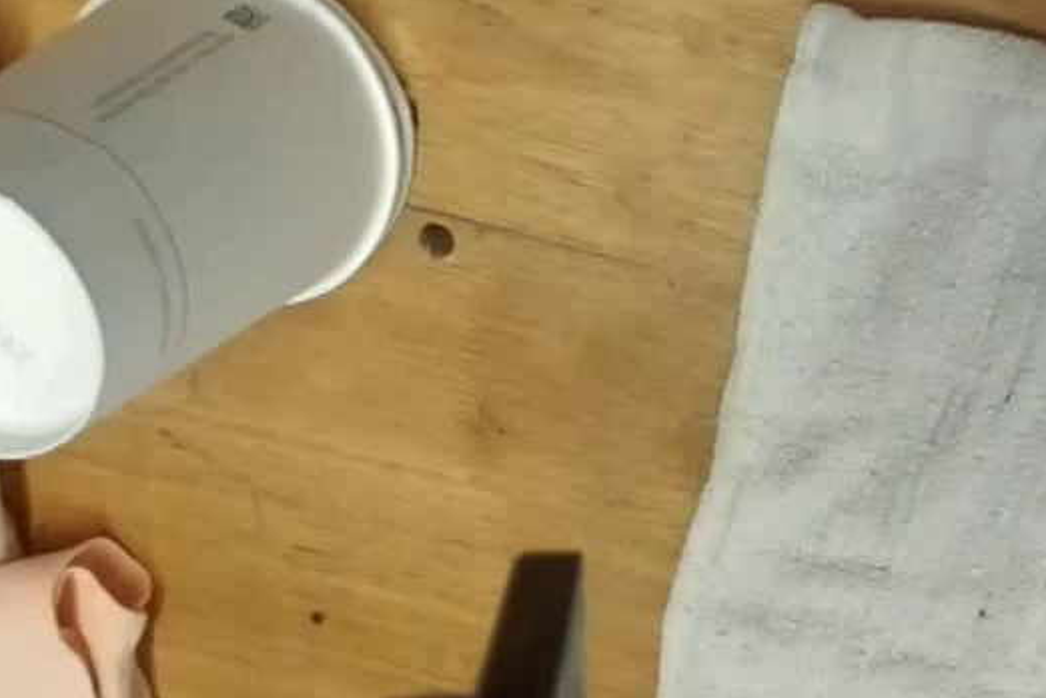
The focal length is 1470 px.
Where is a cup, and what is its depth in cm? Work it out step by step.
Pixel: (151, 187)
Opposite edges: (8, 68), (212, 346)
Span in pixels = √((212 - 8)² + (346 - 68)²) = 345 px
True span ≈ 6.9 cm
Depth = focal length × true span / span in pixels = 1470 × 6.9 / 345 = 29.4 cm
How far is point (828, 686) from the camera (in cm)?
42.0
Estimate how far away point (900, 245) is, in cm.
35.7
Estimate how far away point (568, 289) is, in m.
0.386
